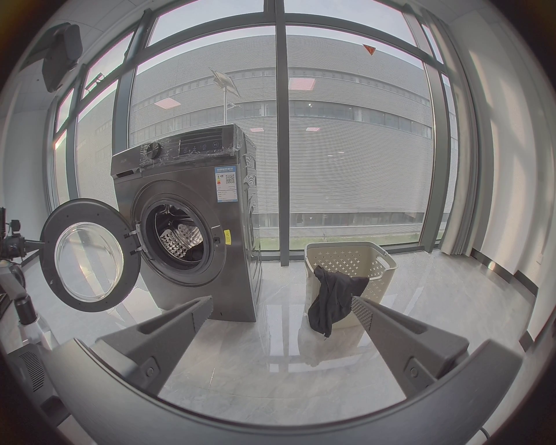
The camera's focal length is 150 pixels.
(1) At what distance from the camera does the surface at 157,237 appear? Measure in mm. Roughly is fine. Answer in JSON.
Solution: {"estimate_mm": 588}
(2) Distance of the surface at 350,105 from the lens? Measure in mm. Roughly is fine. Answer in JSON.
Solution: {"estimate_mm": 863}
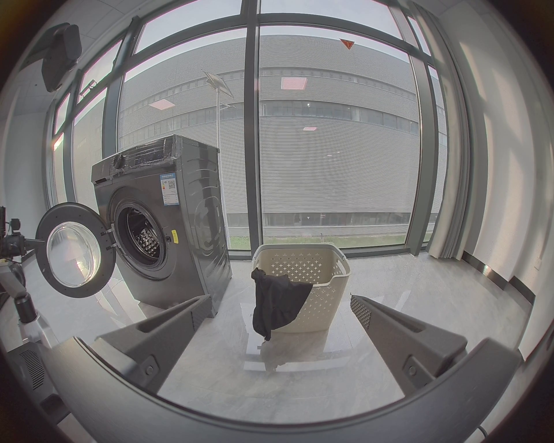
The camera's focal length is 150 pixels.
(3) At what distance from the camera does the surface at 211,193 appear? Measure in mm. Roughly is fine. Answer in JSON.
Solution: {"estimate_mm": 703}
(4) Distance of the surface at 373,206 from the lens? Measure in mm. Roughly is fine. Answer in JSON.
Solution: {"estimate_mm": 1118}
